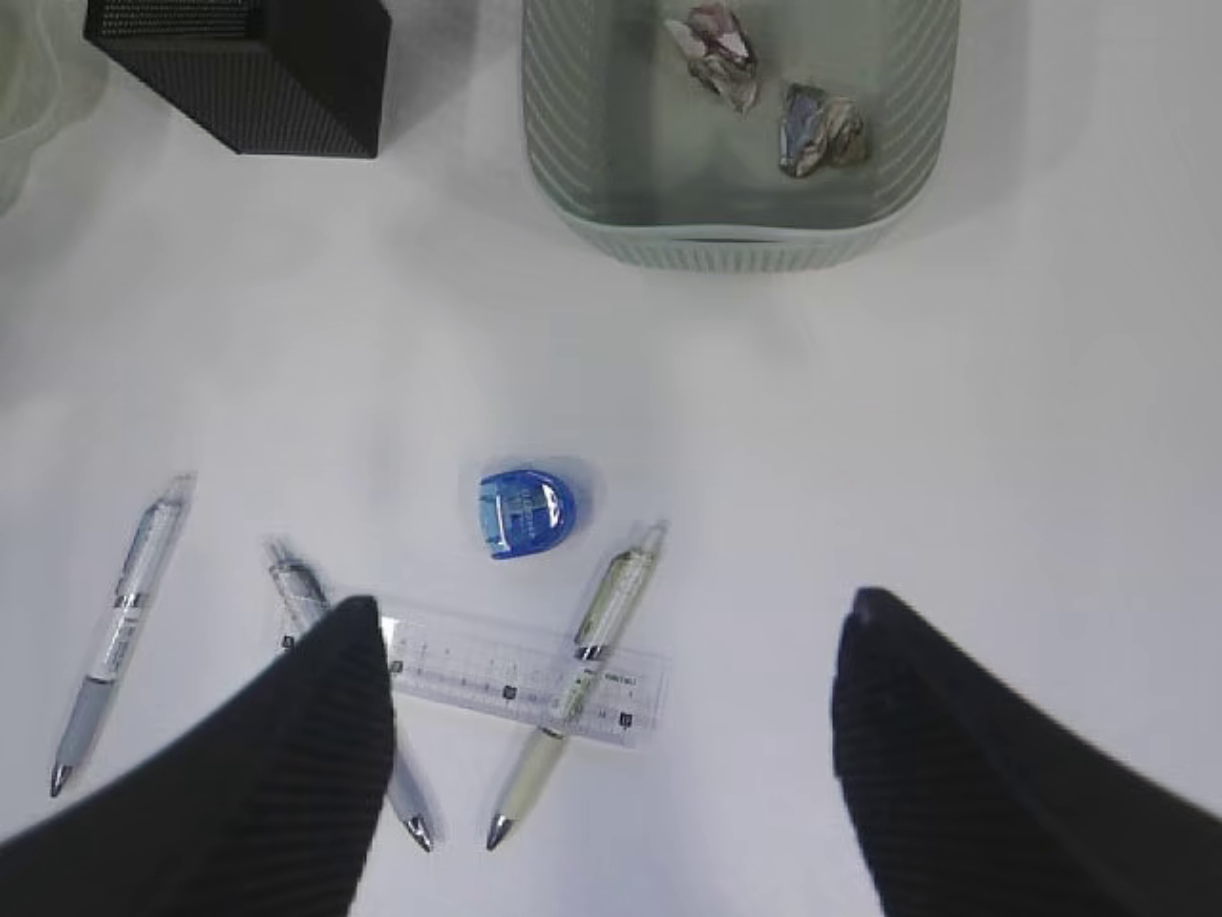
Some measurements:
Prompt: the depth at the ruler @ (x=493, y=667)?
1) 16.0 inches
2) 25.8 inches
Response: 1

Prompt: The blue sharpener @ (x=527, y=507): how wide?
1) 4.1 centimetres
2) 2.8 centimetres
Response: 1

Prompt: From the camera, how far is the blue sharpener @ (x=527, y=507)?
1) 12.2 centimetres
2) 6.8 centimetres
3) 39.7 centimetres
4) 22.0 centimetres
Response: 3

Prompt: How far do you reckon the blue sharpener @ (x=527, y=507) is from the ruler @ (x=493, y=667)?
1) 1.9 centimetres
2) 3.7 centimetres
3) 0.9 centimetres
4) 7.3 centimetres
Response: 4

